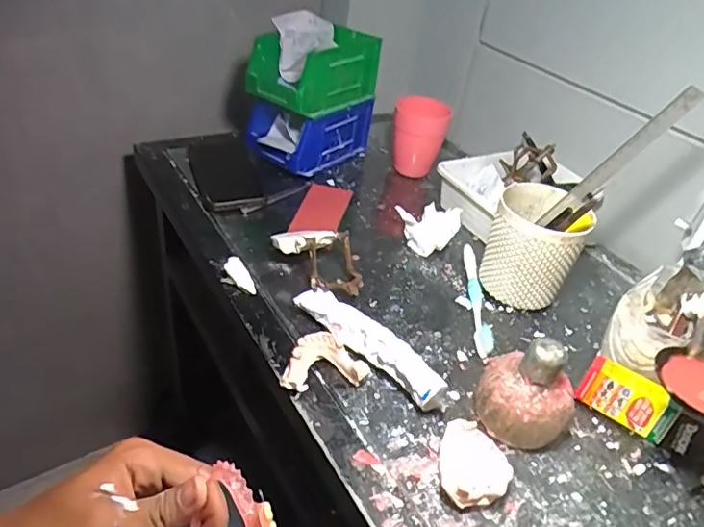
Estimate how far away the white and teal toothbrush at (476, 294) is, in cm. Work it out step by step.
Opposite edges: (468, 243), (485, 358)
Real size across the view ≈ 12.8 cm
Size in the image = √((485 - 468)² + (358 - 243)²) = 116 px
Focal length ≈ 540 px
Distance = focal length · real size / size in the image = 540 · 12.8 / 116 = 59.6 cm
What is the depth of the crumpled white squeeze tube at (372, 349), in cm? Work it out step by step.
Opposite edges: (303, 291), (446, 405)
Real size across the view ≈ 17.2 cm
Size in the image = √((446 - 303)² + (405 - 291)²) = 183 px
Distance = focal length · real size / size in the image = 540 · 17.2 / 183 = 50.8 cm
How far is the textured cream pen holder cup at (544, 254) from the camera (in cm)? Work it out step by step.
Opposite edges: (561, 189), (503, 304)
Real size across the view ≈ 14.1 cm
Size in the image = √((561 - 503)² + (304 - 189)²) = 129 px
Distance = focal length · real size / size in the image = 540 · 14.1 / 129 = 59.0 cm
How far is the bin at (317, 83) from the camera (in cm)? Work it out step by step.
Opposite edges: (245, 71), (378, 71)
Real size across the view ≈ 18.2 cm
Size in the image = 378 - 245 = 133 px
Distance = focal length · real size / size in the image = 540 · 18.2 / 133 = 73.9 cm
